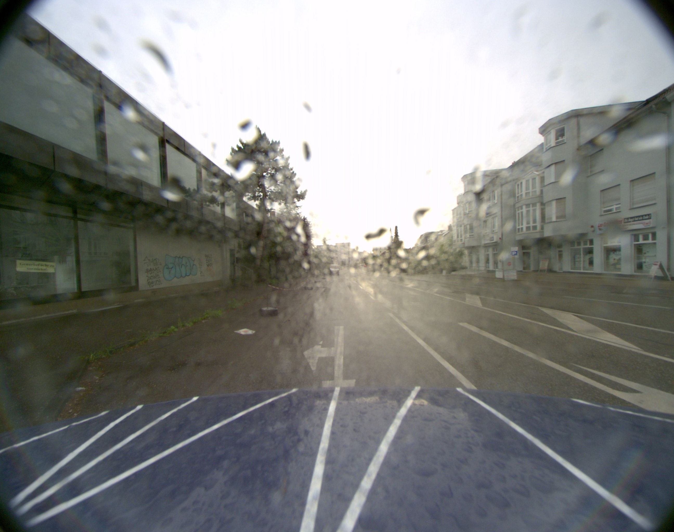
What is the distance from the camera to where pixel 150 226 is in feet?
34.4

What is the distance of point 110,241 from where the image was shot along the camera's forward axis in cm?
1038

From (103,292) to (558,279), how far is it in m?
26.3

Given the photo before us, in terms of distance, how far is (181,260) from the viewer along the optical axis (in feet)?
41.0

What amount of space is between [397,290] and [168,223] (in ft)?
41.8

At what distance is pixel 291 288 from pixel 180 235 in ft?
26.8

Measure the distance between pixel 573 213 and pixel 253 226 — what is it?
2447 centimetres

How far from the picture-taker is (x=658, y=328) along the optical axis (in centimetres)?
535

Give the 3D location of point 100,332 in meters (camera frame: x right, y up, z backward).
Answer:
(-5.80, -1.57, -5.78)

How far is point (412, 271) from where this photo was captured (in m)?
44.2

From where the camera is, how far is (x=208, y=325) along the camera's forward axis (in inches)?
272

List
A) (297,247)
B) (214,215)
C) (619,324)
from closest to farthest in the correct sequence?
(619,324)
(214,215)
(297,247)

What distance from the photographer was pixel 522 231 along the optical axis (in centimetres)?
2152

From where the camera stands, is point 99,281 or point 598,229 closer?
point 99,281

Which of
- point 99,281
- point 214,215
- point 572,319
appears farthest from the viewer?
point 214,215

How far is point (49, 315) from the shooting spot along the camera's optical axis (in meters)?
6.76

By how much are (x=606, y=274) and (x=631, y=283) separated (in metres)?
4.12

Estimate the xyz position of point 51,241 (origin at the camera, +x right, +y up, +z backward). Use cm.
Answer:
(-840, 78, -693)

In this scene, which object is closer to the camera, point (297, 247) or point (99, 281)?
point (99, 281)

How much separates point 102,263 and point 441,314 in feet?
44.6

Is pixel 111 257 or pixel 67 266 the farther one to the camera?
pixel 111 257

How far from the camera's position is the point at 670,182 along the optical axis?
40.2ft

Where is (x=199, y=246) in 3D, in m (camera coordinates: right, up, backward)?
(-8.27, 1.33, -14.10)
